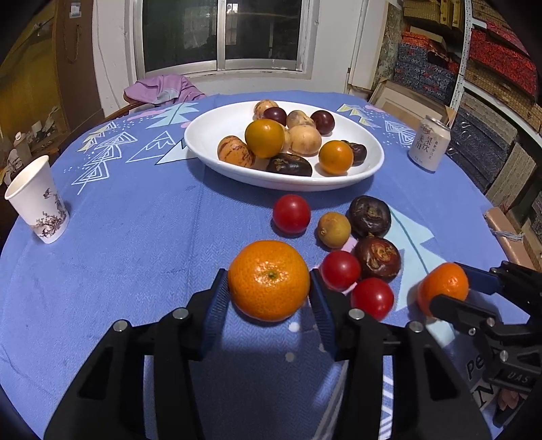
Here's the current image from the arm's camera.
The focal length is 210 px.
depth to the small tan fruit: 15.1 centimetres
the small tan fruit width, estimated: 2.7 centimetres
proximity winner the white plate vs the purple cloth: the white plate
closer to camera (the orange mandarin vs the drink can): the orange mandarin
